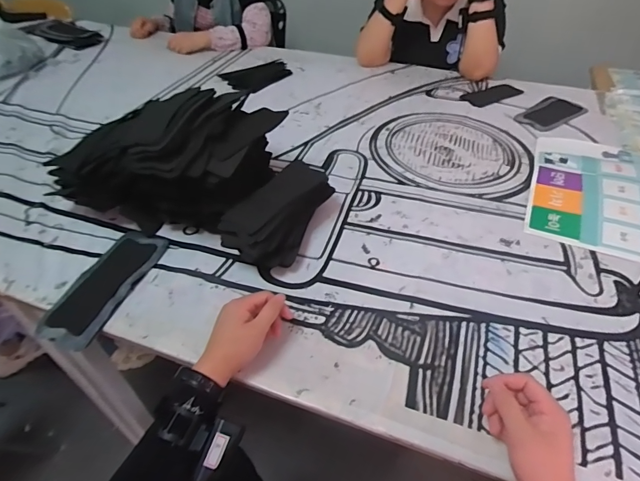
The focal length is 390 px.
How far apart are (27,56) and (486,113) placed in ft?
5.57

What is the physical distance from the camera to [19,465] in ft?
4.24

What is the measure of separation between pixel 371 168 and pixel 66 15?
2167mm

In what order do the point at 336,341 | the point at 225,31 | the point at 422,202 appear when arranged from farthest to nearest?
the point at 225,31 > the point at 422,202 > the point at 336,341

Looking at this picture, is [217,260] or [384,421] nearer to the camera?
[384,421]

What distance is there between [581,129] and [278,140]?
79.4 cm

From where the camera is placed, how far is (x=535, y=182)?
85.5 cm

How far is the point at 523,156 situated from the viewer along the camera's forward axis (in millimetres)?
933

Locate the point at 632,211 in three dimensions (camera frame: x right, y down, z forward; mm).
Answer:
(607, -56, 764)

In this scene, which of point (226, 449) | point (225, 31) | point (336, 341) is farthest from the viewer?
point (225, 31)

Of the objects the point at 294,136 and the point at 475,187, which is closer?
the point at 475,187

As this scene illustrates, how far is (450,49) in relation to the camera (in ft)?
4.64

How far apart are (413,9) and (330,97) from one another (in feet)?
1.69

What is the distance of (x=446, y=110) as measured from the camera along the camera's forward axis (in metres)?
1.11

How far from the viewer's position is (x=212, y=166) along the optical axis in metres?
0.63

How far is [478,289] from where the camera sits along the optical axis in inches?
25.42

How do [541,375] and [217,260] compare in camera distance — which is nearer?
[541,375]

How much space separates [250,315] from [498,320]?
0.38 meters

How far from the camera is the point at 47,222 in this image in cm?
81.7

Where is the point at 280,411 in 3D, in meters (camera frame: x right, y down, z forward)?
(-0.113, 0.488, 1.115)

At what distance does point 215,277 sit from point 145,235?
7.73 inches

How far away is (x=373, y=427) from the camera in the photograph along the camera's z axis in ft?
1.61

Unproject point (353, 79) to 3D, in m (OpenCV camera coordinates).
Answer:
(0.112, -0.536, 1.320)
